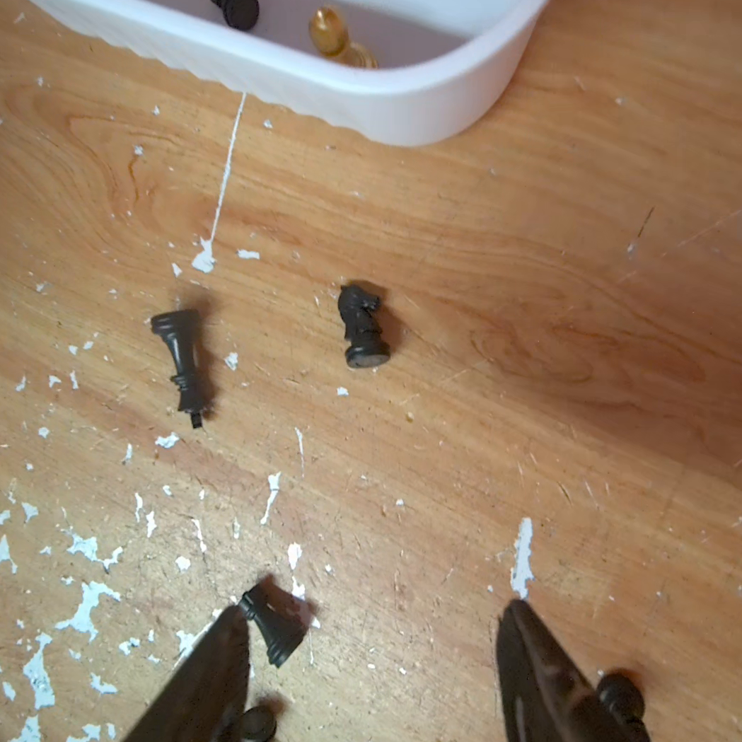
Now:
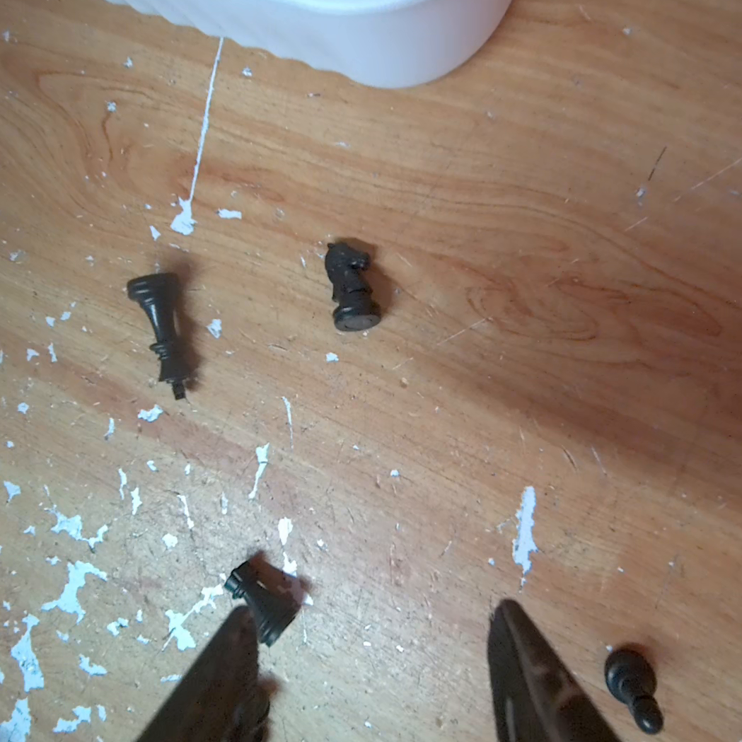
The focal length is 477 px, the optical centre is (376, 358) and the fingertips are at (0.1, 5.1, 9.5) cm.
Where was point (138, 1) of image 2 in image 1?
[168, 57]
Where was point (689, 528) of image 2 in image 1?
[675, 560]
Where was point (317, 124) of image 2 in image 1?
[333, 174]
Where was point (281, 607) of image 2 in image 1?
[289, 629]
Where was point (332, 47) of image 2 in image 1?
[350, 114]
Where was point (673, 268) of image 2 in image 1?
[660, 318]
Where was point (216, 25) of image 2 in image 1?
[241, 84]
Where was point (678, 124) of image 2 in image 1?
[665, 187]
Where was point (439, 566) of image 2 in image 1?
[441, 592]
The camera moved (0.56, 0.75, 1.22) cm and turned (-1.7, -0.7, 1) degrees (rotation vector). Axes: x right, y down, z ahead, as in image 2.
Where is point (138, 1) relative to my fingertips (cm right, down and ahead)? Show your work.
In image 1: (168, 57)
Lens distortion: small
With the camera's turn undone = (168, 57) rotated by (1.7, 0.7, -1) degrees = (166, 42)
Disparity in y = 42 − 1 = 41 px
Pixels from centre = 42 − 358 = -316 px
Depth = (focal length × move down − pixels from centre × move ahead) / disparity = (477 × 0.75 − (-316) × 1.22) / 41 = (357.75 − (-385.52)) / 41 = 743.27 / 41 = 18.1 cm
Right of the camera ≈ -9.0 cm
Down from the camera ≈ -12.7 cm
From the fingertips = (right, down, depth) − fingertips = (-9.0, -12.7, 18.1) − (0.1, 5.1, 9.5) = (-9.1, -17.8, 8.6) cm
Would the fingertips close on that exact spot? no
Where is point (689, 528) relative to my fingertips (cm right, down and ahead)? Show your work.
In image 1: (675, 560)
Lens distortion: small, but non-square pixels can throw off triangulation
Depth by eye ≈ 16.0 cm
Right of the camera ≈ 10.5 cm
Down from the camera ≈ 5.3 cm
From the fingertips = (right, down, depth) − fingertips = (10.5, 5.3, 16.0) − (0.1, 5.1, 9.5) = (10.4, 0.2, 6.5) cm
Would the fingertips close on that exact spot? no
